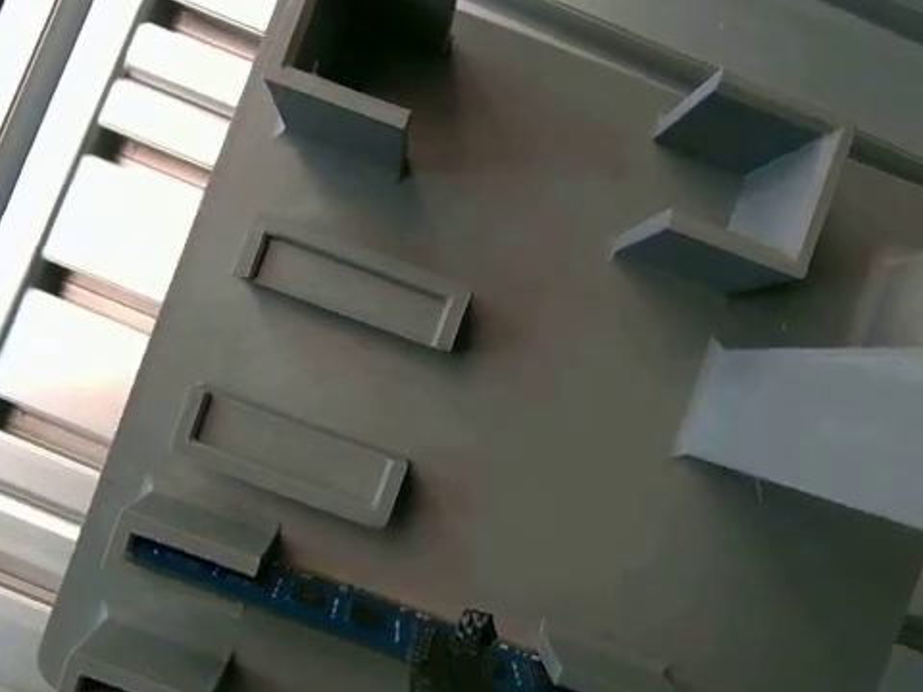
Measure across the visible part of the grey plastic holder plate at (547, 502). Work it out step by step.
True size ≈ 21.6 cm
Edges: (162, 314), (918, 569)
Apparent size = √((918 − 162)² + (569 − 314)²) = 798 px
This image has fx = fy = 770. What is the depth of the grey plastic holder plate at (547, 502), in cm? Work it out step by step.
Depth = focal length × true size / apparent size = 770 × 21.6 / 798 = 20.8 cm
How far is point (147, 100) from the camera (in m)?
0.208
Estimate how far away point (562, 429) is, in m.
0.203
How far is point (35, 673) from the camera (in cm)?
20.6
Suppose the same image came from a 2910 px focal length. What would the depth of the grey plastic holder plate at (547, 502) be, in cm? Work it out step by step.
Depth = focal length × true size / apparent size = 2910 × 21.6 / 798 = 78.8 cm
